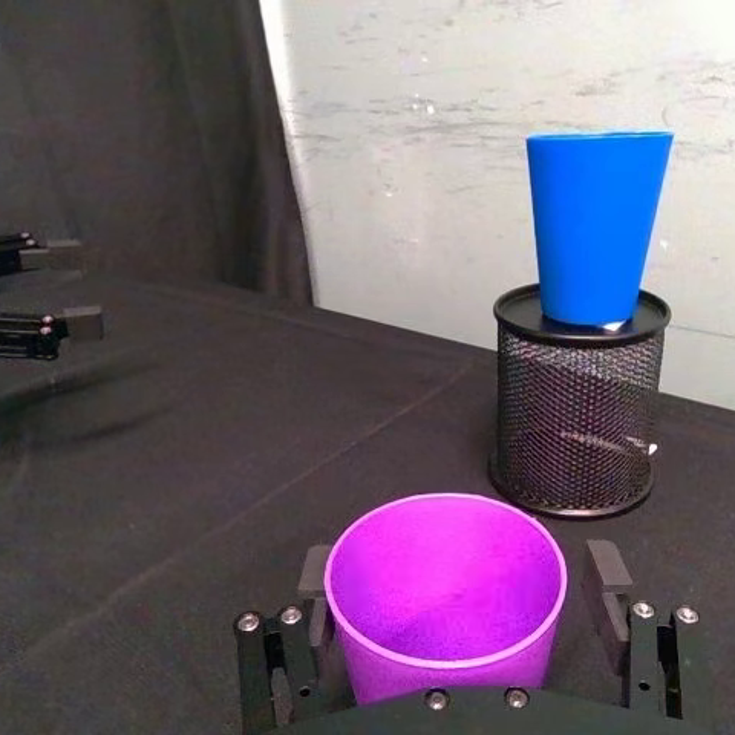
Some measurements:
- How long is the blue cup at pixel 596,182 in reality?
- Roughly 8.5 centimeters.
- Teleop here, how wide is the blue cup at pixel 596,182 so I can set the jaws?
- Roughly 5.0 centimeters.
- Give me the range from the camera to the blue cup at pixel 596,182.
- Roughly 24.9 centimeters.
